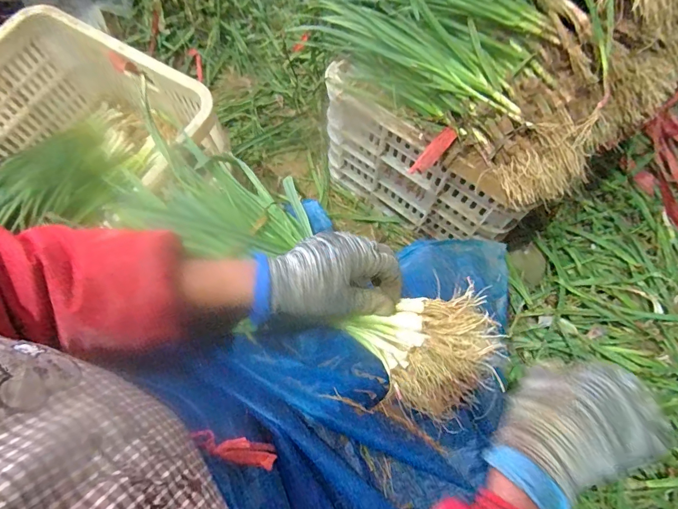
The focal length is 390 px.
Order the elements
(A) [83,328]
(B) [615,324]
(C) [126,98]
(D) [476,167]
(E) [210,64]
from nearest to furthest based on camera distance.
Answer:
(A) [83,328], (D) [476,167], (B) [615,324], (C) [126,98], (E) [210,64]

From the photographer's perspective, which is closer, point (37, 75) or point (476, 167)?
point (476, 167)

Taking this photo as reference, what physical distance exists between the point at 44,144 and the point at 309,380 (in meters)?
0.83

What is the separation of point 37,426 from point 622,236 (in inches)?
36.19

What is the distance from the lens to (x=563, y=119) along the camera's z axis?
0.55 metres

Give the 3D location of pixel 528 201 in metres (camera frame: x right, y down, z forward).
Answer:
(0.270, -0.076, 0.561)

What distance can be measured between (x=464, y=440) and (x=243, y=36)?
1.11m

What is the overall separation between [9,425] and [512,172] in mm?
589

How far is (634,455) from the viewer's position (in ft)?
0.91

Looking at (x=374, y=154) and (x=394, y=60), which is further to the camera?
(x=374, y=154)

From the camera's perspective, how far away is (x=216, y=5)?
3.517ft

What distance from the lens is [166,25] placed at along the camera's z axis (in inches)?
42.12

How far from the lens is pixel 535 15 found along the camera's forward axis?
0.55 m

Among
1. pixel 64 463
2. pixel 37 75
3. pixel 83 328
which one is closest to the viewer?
pixel 64 463

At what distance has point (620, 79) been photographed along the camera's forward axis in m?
0.56

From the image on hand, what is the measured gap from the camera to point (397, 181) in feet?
2.58

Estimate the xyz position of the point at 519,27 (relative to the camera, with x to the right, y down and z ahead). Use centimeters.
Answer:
(25.4, -31.9, 55.4)

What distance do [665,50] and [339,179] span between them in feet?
1.98

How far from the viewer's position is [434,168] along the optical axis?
2.168 ft

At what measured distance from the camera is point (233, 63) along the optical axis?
1.08m

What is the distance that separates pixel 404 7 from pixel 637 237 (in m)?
0.62

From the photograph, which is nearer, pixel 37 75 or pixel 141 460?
pixel 141 460

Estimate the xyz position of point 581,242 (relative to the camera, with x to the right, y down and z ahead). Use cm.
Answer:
(48.4, -2.4, 78.6)
